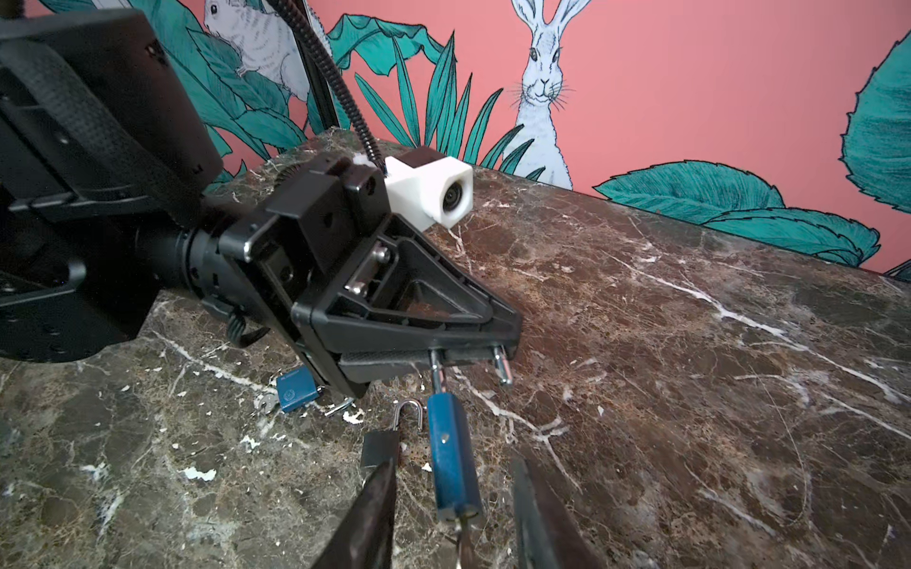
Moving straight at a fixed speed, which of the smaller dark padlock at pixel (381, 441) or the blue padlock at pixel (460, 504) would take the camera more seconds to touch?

The smaller dark padlock.

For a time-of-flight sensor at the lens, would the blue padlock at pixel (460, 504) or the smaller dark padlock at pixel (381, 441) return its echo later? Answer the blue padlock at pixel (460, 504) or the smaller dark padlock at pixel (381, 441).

The smaller dark padlock.

